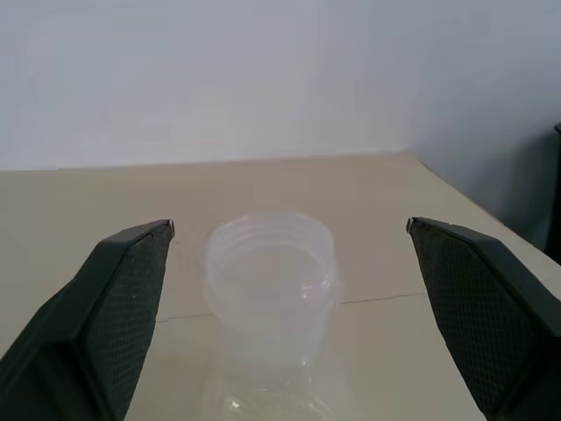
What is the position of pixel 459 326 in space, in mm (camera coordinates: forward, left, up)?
(77, -42, -26)

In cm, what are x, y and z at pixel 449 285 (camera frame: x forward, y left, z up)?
(8.1, -4.1, -1.8)

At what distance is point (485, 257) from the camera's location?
0.070 metres

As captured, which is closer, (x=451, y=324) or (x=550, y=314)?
(x=550, y=314)

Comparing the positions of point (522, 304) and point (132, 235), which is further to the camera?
point (132, 235)

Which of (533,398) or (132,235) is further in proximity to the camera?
(132,235)

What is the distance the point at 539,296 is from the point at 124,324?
7.8cm

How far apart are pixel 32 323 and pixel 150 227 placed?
0.037 metres

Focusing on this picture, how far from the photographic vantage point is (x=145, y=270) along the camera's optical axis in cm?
7.7

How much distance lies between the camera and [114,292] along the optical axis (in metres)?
0.064

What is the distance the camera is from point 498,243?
74 mm

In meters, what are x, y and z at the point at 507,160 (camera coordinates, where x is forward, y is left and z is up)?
(0.806, -0.551, 0.119)

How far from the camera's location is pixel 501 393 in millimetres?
64

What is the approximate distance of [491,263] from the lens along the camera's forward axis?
6.8 cm

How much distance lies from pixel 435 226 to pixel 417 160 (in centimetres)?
67.9

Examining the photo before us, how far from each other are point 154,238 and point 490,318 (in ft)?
0.253

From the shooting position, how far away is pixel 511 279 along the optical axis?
0.064 meters

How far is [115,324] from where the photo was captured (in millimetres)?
64

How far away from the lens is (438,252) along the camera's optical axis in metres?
0.086

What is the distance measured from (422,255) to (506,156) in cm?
87.9

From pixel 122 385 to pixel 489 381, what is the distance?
7.2 centimetres
